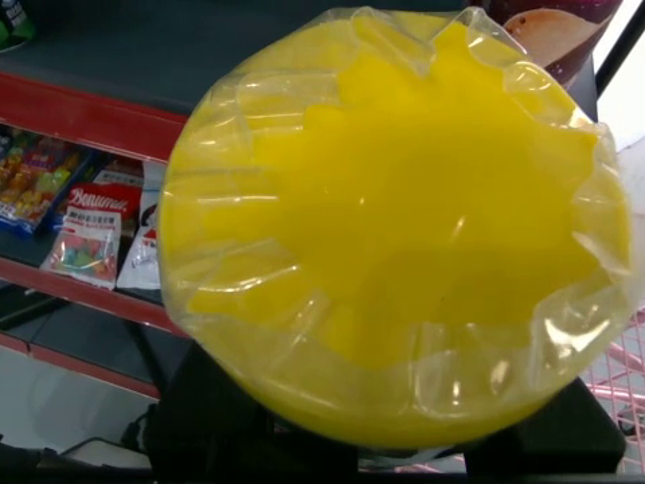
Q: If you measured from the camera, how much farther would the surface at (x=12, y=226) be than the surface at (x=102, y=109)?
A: About 399 millimeters
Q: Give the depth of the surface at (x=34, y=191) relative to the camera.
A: About 741 millimeters
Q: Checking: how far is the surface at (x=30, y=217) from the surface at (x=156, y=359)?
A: About 460 millimeters
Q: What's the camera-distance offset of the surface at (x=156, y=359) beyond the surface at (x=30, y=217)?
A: About 319 millimeters
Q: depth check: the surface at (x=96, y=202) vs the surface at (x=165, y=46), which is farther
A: The surface at (x=96, y=202)
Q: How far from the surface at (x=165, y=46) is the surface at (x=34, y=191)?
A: About 546 millimeters
